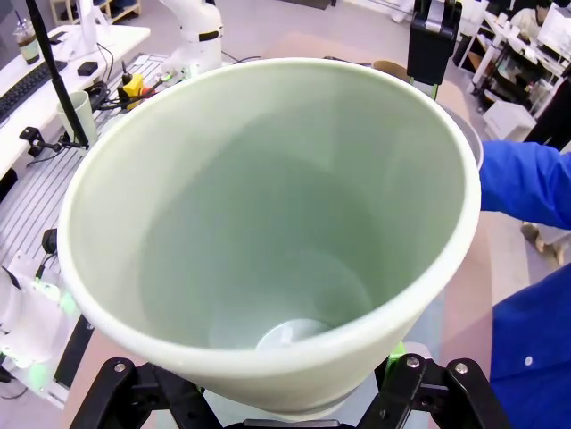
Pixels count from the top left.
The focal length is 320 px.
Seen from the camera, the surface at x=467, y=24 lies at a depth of 308.8 centimeters.
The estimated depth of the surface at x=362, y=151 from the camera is 10.9 centimeters.
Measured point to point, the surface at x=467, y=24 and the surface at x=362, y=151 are 445.1 centimeters apart.
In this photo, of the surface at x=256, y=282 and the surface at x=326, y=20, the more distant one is the surface at x=326, y=20.
